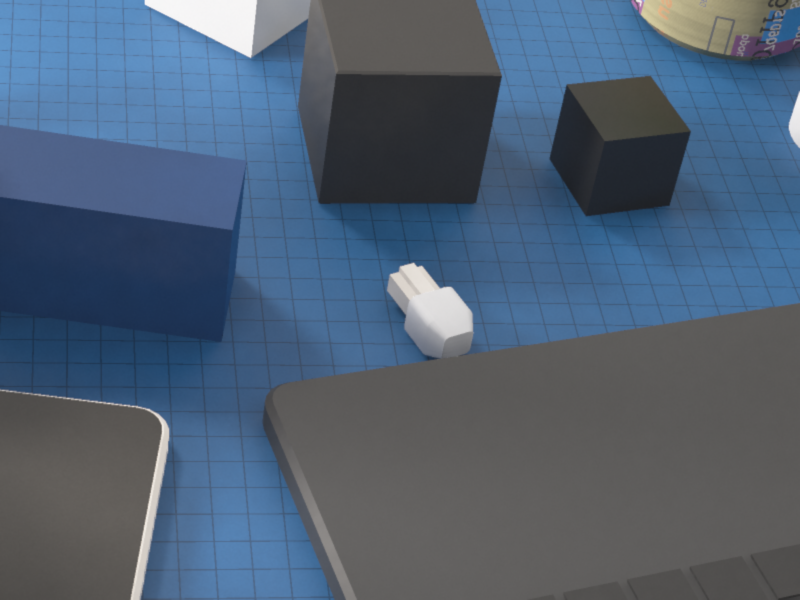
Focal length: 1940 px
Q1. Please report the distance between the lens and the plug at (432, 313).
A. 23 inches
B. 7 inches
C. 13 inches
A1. A. 23 inches

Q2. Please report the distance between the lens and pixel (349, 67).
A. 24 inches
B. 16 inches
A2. A. 24 inches

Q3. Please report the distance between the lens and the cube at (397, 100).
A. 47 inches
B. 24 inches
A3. B. 24 inches

